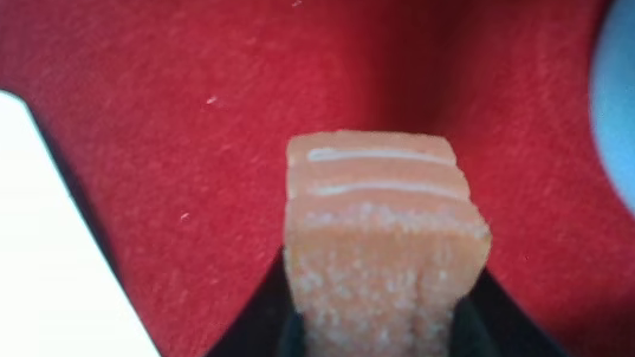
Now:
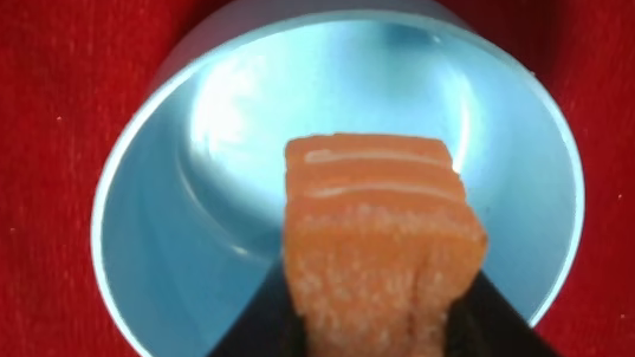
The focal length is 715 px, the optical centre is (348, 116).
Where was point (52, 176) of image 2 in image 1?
[466, 48]
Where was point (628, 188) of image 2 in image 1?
out of view
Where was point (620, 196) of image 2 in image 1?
out of view
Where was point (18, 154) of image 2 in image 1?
[444, 15]
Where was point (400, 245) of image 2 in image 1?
moved
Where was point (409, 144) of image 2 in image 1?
moved
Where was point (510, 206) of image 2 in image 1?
out of view
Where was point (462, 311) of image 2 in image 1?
on the gripper
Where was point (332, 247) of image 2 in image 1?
moved
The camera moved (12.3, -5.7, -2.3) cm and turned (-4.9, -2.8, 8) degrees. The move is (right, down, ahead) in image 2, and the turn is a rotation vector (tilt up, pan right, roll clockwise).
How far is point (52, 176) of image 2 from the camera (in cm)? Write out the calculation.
Same point in image 1: (466, 48)
Lens distortion: small
With the camera's turn undone = (466, 48) rotated by (4.9, 2.8, -8) degrees = (489, -34)
Disparity in x = 489 - 52 = 437 px
Pixels from centre = 489 - 348 = 141 px
Depth = (focal length * move right - pixels from centre * move ahead) / disparity = (715 * 12.3 - 141 * (-2.3)) / 437 = (8794.5 - (-324.3)) / 437 = 9118.8 / 437 = 20.9 cm
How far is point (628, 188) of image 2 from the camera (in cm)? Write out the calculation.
Same point in image 1: out of view, so can't triangulate
Estimated depth ≈ 24.6 cm
